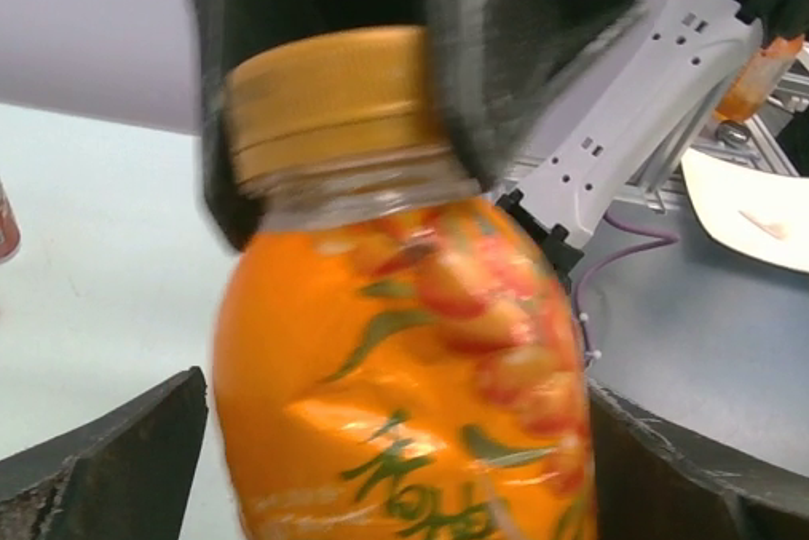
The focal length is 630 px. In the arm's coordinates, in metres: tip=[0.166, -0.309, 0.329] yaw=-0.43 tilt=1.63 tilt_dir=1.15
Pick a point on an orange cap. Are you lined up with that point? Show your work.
Orange cap: pixel (345, 93)
Spot straight below the gripper: (377, 387)
Offset right in the image ≈ -0.017 m
Offset up in the image ≈ -0.002 m
Image right, in the arm's axes = (cos(yaw), sin(yaw)) = (cos(-0.43), sin(-0.43)) = (0.909, -0.417)
Image up, in the arm's axes = (-sin(yaw), cos(yaw)) = (0.417, 0.909)
Move = offset right × image right + offset up × image up = -0.017 × (0.909, -0.417) + (-0.002) × (0.417, 0.909) = (-0.016, 0.005) m
New position = tip + move = (0.166, -0.309) + (-0.016, 0.005) = (0.150, -0.304) m
Distance to move = √((-0.016)² + 0.005²) = 0.017 m
Lined up (within 0.02 m)? 0.017 < 0.02, so yes
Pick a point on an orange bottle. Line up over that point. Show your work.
Orange bottle: pixel (399, 387)
Spot straight below the gripper: (377, 387)
Offset right in the image ≈ -0.004 m
Offset up in the image ≈ -0.034 m
Image right, in the arm's axes = (cos(yaw), sin(yaw)) = (cos(-0.43), sin(-0.43)) = (0.909, -0.417)
Image up, in the arm's axes = (-sin(yaw), cos(yaw)) = (0.417, 0.909)
Move = offset right × image right + offset up × image up = -0.004 × (0.909, -0.417) + (-0.034) × (0.417, 0.909) = (-0.018, -0.029) m
New position = tip + move = (0.166, -0.309) + (-0.018, -0.029) = (0.148, -0.338) m
Distance to move = √((-0.018)² + (-0.029)²) = 0.034 m
Lined up to begin with (within 0.02 m)? 0.034 ≥ 0.02, so no
